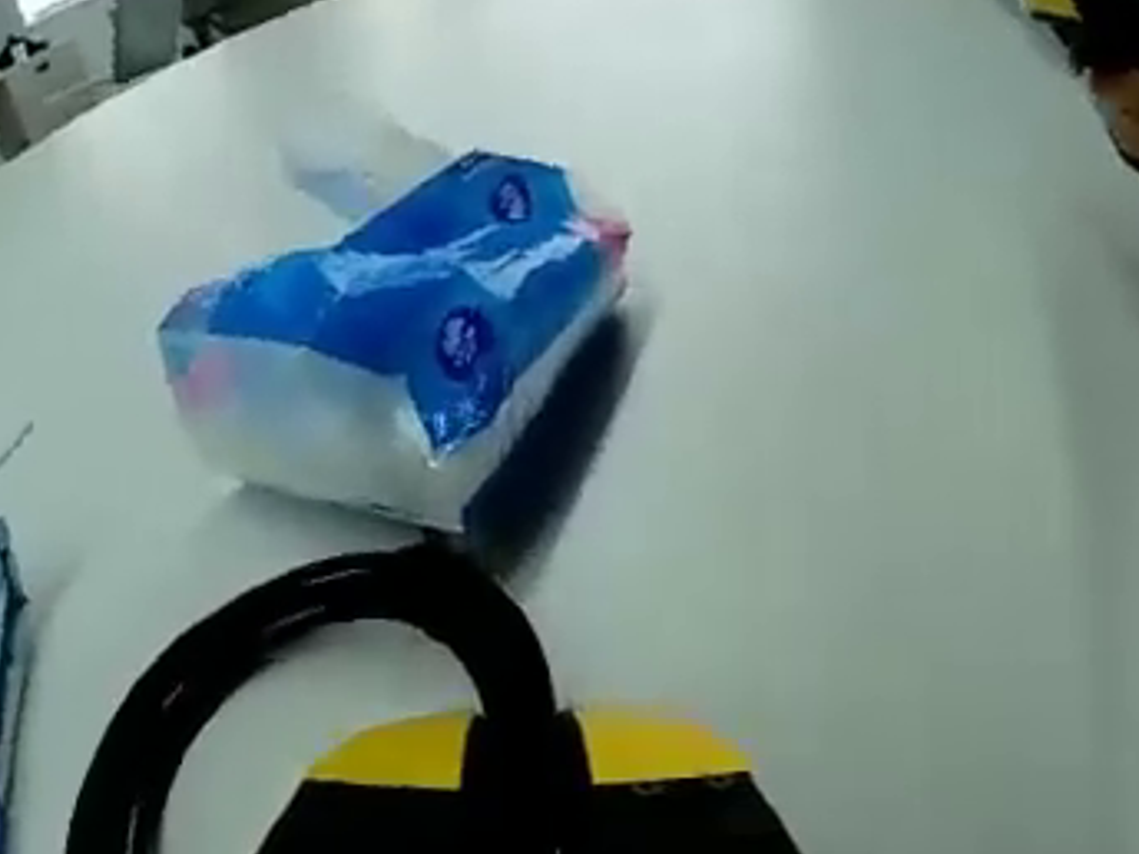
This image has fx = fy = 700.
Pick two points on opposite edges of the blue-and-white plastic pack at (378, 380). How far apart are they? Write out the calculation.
Real size ≈ 14.7 cm
Opposite edges: (214, 464), (625, 256)
Size in the image = √((625 - 214)² + (464 - 256)²) = 461 px
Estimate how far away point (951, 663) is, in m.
0.15
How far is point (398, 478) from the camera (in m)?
0.17
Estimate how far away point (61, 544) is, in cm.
20.6
